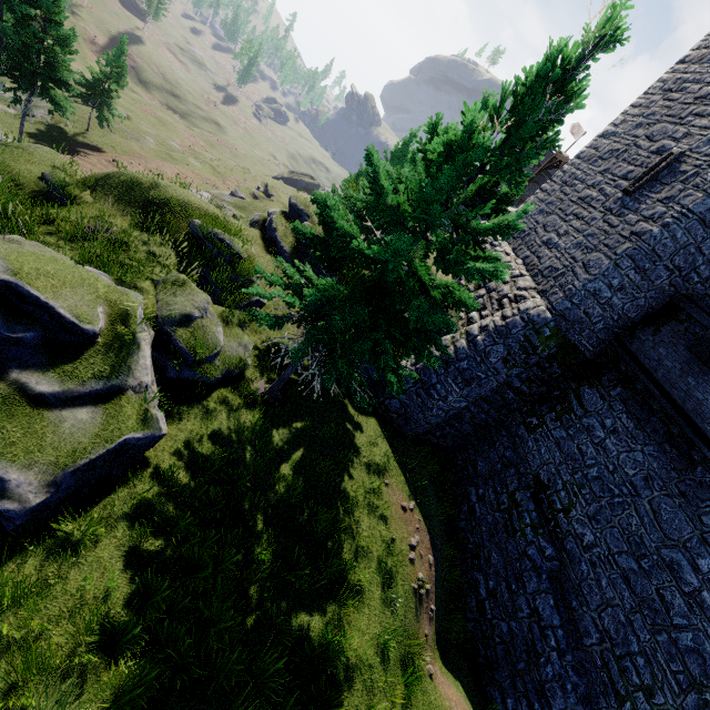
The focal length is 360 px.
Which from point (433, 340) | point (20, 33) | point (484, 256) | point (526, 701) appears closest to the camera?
point (484, 256)

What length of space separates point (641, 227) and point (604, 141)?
309 inches

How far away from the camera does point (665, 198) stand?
1288 cm

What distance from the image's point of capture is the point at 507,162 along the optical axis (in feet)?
24.1

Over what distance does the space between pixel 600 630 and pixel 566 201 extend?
17632 millimetres

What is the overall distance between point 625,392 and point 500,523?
709 cm

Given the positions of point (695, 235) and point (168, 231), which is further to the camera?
point (168, 231)

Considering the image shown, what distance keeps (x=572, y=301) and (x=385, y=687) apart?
13.9 meters

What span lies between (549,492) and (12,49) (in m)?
42.3

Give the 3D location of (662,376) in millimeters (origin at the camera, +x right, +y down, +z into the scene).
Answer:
(10969, 771, 12648)

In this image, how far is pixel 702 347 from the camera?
464 inches

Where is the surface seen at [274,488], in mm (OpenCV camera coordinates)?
(-2358, 3919, 10406)

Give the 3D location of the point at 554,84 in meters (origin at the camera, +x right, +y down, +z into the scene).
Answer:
(3.74, -5.08, 6.68)

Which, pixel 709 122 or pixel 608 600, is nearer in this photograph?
pixel 608 600

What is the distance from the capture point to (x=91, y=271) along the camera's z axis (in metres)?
9.27

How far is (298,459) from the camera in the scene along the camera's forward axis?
36.4 feet

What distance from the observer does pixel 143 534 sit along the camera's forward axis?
25.9 feet

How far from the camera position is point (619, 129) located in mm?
17203

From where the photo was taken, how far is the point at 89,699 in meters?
5.59

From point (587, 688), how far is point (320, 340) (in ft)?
43.5

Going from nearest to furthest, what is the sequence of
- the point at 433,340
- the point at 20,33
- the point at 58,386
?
the point at 58,386, the point at 433,340, the point at 20,33

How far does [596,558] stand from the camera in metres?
12.1

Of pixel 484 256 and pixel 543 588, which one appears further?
pixel 543 588
